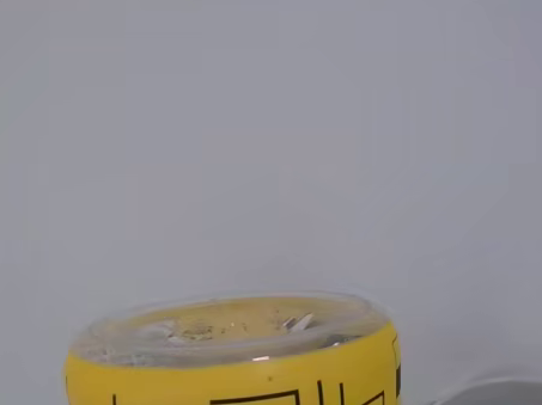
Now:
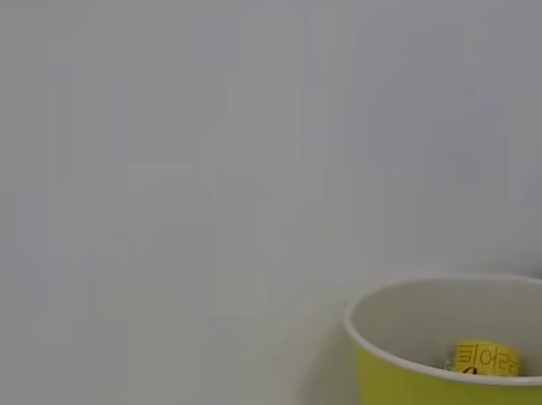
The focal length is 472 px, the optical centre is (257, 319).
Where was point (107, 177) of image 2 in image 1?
out of view
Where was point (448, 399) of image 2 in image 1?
out of view
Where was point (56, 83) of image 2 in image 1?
out of view
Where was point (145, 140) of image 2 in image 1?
out of view
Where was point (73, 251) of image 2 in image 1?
out of view
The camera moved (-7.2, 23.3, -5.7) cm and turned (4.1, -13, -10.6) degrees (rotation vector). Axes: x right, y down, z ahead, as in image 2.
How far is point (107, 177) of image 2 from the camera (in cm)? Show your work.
In image 1: out of view, so can't triangulate
Estimated depth ~ 37.4 cm
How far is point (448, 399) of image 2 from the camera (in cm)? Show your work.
In image 1: out of view, so can't triangulate
Estimated depth ~ 30.8 cm
